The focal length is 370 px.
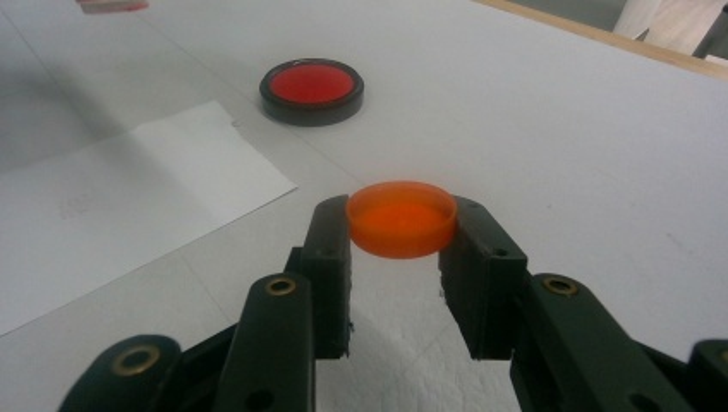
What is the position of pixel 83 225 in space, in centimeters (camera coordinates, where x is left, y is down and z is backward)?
(13.1, 0.9, -17.3)

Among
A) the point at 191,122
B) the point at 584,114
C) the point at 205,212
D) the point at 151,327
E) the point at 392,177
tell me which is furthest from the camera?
the point at 584,114

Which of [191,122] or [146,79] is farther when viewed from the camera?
[146,79]

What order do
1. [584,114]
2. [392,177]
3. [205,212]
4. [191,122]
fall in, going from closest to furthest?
1. [205,212]
2. [392,177]
3. [191,122]
4. [584,114]

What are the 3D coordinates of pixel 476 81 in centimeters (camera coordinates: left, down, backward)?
(-8.5, -9.4, -28.1)

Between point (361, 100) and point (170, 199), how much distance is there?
13.0 centimetres

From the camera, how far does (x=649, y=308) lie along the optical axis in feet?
0.494

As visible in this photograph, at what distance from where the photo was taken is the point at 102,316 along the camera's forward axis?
142 mm

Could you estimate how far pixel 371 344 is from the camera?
137mm

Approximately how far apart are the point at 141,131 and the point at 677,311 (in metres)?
0.286

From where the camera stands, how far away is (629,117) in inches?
9.88

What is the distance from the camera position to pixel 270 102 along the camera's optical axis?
23.3 centimetres

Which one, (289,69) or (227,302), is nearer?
(227,302)

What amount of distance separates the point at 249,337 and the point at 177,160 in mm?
182

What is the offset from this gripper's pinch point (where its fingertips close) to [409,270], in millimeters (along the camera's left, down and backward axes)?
(-11, 21, -48)

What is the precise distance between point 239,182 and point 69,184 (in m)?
0.087

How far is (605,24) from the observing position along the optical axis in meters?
1.327

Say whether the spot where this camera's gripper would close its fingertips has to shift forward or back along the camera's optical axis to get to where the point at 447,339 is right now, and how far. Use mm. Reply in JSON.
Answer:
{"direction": "forward", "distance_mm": 27}

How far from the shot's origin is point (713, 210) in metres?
0.191

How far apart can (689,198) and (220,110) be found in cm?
27.7

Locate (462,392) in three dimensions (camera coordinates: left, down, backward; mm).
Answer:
(-34, 64, -126)

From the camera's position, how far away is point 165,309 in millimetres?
144

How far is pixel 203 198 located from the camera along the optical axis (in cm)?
18.7

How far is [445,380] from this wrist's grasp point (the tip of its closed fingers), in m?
0.060

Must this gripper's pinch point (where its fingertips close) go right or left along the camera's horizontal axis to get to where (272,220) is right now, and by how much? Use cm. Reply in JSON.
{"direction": "left", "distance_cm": 5.2}

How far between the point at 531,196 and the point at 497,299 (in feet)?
0.466

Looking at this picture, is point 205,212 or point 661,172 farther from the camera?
point 661,172
